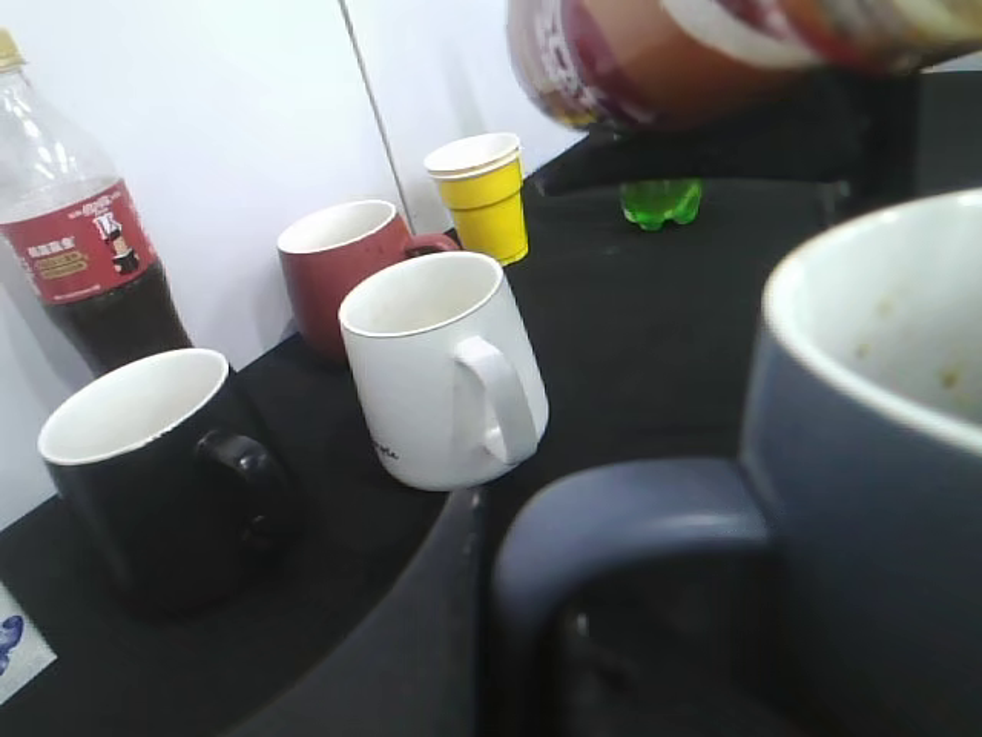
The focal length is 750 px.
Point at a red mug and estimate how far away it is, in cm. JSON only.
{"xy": [346, 269], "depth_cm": 45.4}
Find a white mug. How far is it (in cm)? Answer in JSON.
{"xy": [438, 369], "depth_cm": 32.8}
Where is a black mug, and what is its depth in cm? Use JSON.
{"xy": [146, 469], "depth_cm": 29.9}
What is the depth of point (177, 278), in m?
0.484
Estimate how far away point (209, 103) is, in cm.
48.9
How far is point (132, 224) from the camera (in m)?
0.393
